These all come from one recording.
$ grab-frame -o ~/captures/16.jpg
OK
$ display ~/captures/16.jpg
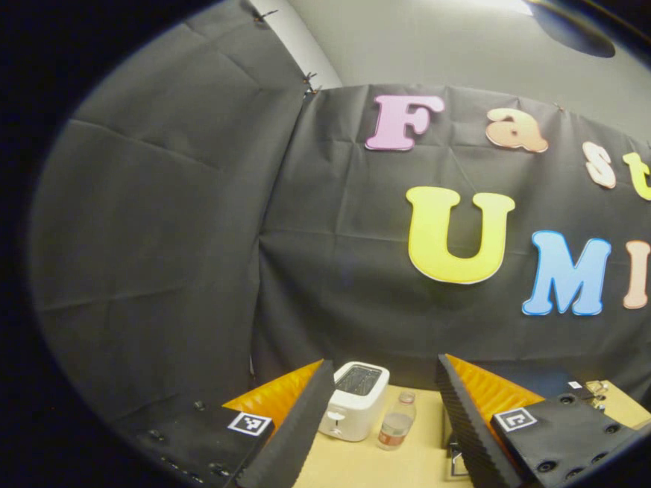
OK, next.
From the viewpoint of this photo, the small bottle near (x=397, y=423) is 331 mm away.
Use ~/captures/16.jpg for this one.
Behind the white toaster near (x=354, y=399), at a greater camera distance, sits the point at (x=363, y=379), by 98 mm.
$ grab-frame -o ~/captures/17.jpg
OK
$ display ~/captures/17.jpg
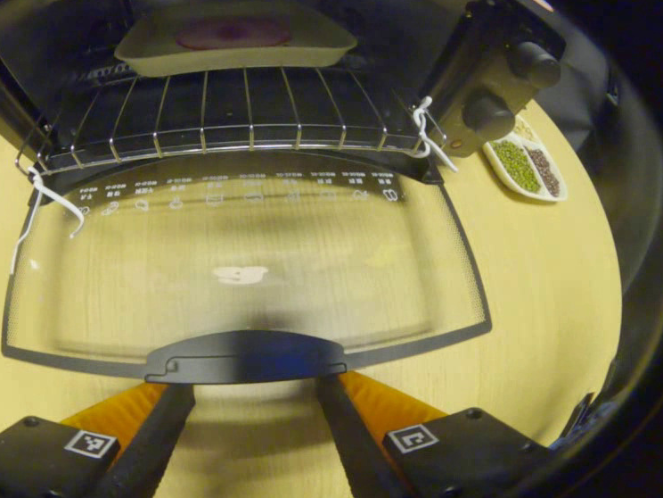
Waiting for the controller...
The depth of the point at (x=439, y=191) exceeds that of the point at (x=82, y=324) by 99 mm.
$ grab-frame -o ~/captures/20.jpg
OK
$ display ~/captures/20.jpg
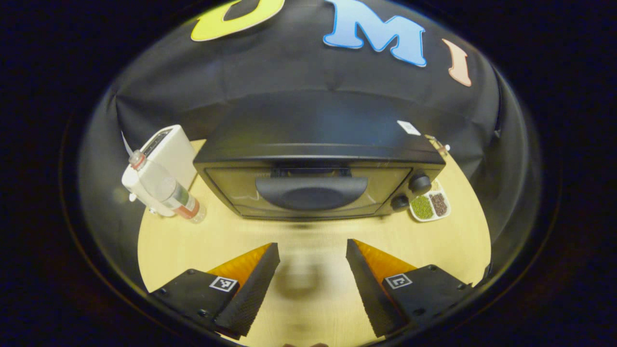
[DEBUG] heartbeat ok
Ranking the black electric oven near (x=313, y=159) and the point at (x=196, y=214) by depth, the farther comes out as the point at (x=196, y=214).
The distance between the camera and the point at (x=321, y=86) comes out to 399 mm.
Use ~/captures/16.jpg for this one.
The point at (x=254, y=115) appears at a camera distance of 738 mm.
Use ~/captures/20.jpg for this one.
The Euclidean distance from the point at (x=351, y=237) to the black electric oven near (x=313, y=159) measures 201 mm.
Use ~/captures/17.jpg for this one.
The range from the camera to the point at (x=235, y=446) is 119 mm.
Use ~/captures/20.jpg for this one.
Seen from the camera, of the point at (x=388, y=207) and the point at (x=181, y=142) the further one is the point at (x=181, y=142).
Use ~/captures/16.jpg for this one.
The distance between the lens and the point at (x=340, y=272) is 773 mm.
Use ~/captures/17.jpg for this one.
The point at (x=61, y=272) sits 119 mm from the camera.
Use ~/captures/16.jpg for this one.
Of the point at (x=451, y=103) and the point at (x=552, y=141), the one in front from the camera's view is the point at (x=552, y=141).
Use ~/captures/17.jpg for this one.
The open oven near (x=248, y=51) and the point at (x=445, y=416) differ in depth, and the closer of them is the point at (x=445, y=416).
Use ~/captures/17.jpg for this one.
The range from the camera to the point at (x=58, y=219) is 127 mm.
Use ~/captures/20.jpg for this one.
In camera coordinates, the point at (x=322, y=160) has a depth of 134 mm.
